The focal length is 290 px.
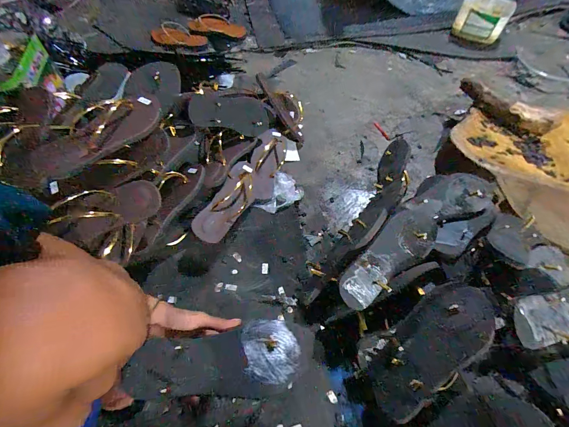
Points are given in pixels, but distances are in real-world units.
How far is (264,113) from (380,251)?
498 millimetres

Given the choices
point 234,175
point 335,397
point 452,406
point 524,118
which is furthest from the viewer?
point 524,118

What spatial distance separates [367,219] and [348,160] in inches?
7.97

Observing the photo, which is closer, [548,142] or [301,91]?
[548,142]

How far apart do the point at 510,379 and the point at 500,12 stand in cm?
126.3

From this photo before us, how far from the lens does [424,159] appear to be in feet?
2.666

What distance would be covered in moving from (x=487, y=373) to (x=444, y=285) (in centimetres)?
13.8

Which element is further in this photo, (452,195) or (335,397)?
(452,195)

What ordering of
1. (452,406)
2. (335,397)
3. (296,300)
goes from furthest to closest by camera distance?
(296,300), (335,397), (452,406)

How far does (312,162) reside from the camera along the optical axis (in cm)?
82.7

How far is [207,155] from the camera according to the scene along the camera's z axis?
2.348ft

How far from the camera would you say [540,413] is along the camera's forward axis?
400 mm

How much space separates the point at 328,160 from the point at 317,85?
0.440 meters

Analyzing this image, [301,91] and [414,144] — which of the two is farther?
[301,91]

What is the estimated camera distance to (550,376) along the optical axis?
41.7 cm

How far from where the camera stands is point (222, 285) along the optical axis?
2.007ft

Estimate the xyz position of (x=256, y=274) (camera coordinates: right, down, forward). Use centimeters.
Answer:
(-6.2, 13.4, 63.5)

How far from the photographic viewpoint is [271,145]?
784 millimetres

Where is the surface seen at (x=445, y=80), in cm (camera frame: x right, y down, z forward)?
(59.3, -49.0, 106.7)

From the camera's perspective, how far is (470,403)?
438mm

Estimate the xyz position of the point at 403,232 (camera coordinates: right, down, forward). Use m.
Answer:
(0.227, 0.036, 0.551)

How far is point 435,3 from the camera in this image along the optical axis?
4.101 feet

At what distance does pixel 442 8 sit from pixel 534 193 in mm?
1047
